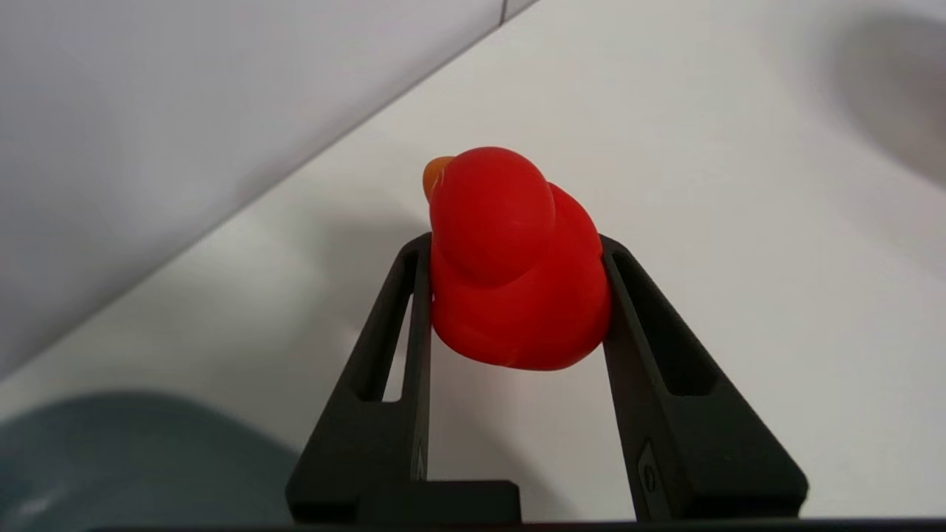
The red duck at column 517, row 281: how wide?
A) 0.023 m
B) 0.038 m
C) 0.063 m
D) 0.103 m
B
